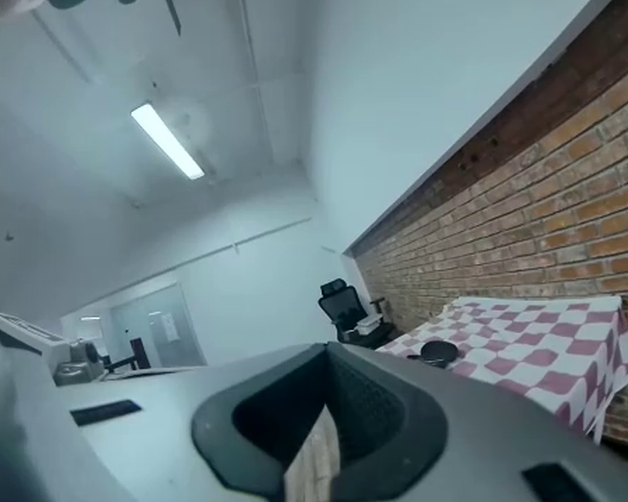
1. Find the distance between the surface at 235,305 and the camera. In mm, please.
~2956 mm
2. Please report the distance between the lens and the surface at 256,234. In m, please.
~3.111 m
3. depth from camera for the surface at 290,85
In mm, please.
~1838 mm
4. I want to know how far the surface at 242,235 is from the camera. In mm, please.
~3105 mm
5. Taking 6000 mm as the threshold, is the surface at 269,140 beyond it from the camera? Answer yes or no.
no
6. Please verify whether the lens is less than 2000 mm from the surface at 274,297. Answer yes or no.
no
